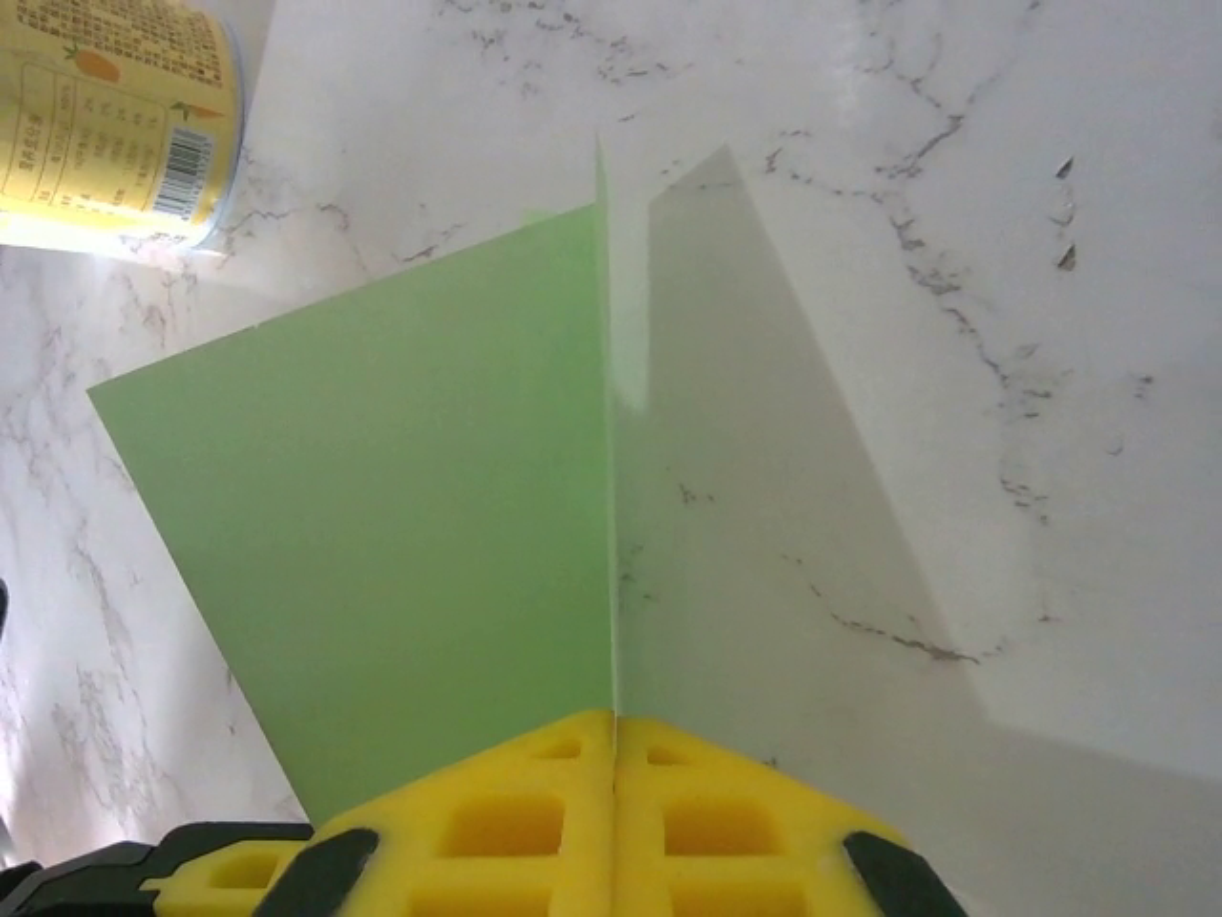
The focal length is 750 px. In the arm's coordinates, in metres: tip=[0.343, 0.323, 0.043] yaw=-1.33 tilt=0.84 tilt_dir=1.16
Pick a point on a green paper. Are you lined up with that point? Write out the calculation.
Green paper: pixel (371, 472)
Where the gripper would land, going straight down: (740, 707)
Offset right in the image ≈ -0.052 m
Offset up in the image ≈ 0.035 m
Image right, in the arm's axes = (cos(yaw), sin(yaw)) = (cos(-1.33), sin(-1.33)) = (0.238, -0.971)
Image up, in the arm's axes = (-sin(yaw), cos(yaw)) = (0.971, 0.238)
Move = offset right · image right + offset up · image up = -0.052 · (0.238, -0.971) + 0.035 · (0.971, 0.238) = (0.022, 0.059) m
Target = tip + move = (0.343, 0.323) + (0.022, 0.059) = (0.365, 0.382) m
Length of the move = √(0.022² + 0.059²) = 0.063 m
Lined up (within 0.02 m)? 0.063 ≥ 0.02, so no
